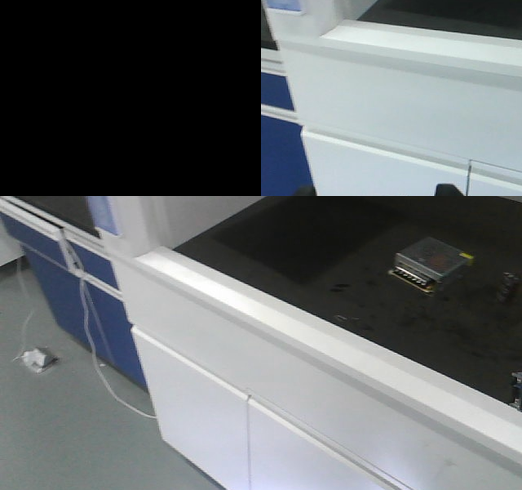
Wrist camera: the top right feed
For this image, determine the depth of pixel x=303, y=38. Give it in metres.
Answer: 0.663 m
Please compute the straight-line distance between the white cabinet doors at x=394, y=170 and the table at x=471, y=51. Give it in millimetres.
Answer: 324 mm
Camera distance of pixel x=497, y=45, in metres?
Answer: 0.577 m
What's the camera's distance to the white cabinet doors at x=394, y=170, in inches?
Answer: 30.8 in
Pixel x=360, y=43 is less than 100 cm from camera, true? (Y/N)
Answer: Y
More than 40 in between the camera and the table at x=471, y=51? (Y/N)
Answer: N
